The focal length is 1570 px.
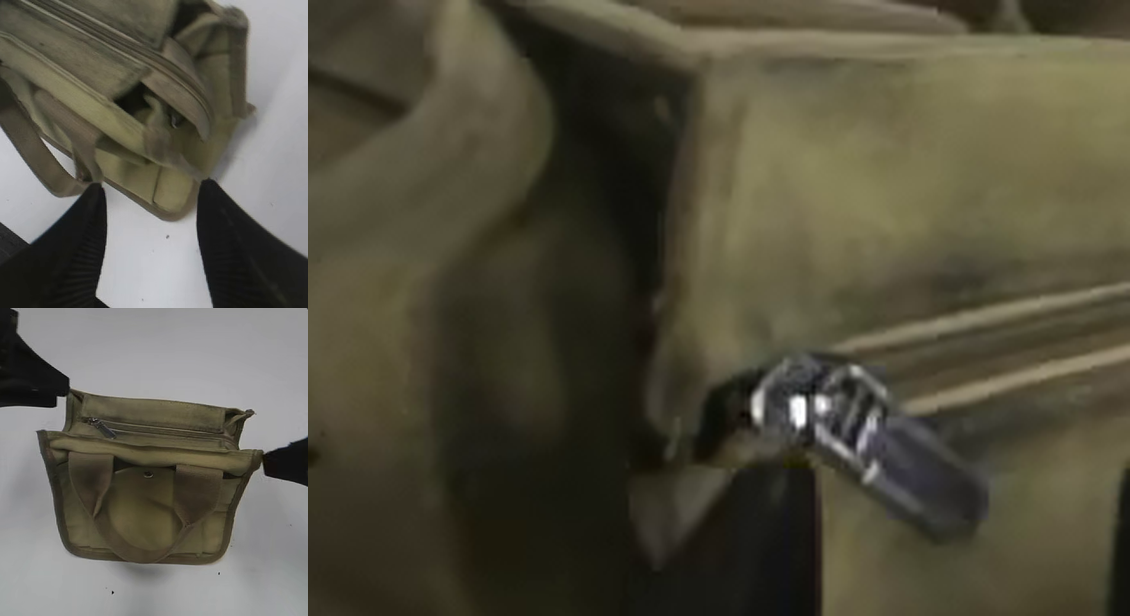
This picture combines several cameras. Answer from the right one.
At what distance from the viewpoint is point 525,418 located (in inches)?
6.36

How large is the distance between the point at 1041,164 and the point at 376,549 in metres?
0.08

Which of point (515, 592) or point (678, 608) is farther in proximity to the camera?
point (515, 592)

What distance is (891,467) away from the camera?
0.560ft

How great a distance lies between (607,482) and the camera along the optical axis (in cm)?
16.3

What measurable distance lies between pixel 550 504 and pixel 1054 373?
6.7 cm

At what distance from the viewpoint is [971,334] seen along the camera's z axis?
0.18m

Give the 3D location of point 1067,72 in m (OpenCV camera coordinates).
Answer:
(0.039, -0.026, 0.173)

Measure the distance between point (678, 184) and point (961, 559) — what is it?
61 millimetres

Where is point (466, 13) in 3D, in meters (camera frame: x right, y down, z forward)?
(-0.021, -0.025, 0.137)

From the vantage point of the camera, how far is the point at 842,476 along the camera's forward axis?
0.17m

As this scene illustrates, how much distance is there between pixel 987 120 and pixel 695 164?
0.04 metres

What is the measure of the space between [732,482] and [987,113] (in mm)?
69

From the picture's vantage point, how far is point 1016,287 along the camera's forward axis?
188 mm

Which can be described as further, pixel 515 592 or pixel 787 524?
pixel 515 592

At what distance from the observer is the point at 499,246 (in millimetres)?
158

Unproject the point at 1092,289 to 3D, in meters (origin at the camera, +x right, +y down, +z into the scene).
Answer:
(0.048, -0.002, 0.199)

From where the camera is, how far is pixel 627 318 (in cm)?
16.1

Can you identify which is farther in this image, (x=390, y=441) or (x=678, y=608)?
(x=390, y=441)

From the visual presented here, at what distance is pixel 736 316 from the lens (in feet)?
0.52

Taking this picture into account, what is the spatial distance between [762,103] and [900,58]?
1.8cm
